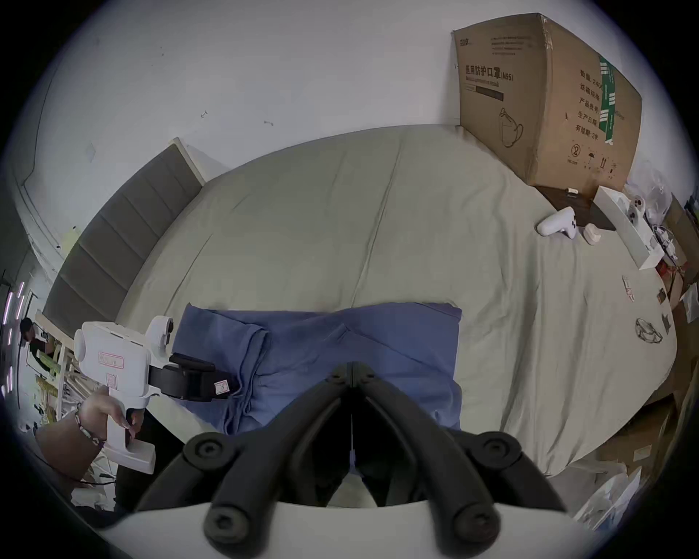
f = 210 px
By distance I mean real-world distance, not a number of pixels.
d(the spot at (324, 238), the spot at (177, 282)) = 43.3cm
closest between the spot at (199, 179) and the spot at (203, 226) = the spot at (203, 226)
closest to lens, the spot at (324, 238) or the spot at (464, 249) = the spot at (464, 249)
